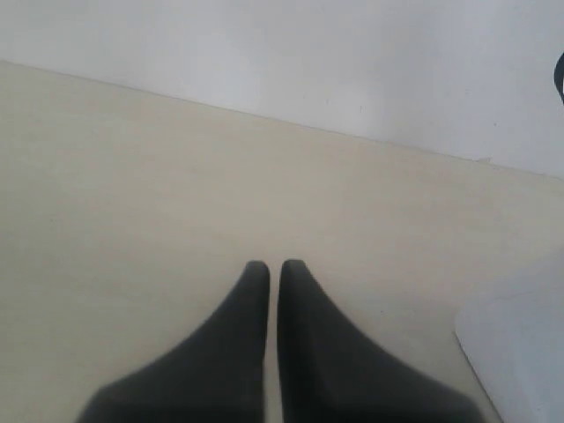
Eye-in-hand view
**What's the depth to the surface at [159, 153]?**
53.5 cm.

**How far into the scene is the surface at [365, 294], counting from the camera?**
40.0 cm.

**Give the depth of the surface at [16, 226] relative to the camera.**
38.4 cm.

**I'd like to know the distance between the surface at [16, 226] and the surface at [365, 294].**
31.7 cm.

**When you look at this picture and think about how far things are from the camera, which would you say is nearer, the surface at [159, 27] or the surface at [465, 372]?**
The surface at [465, 372].

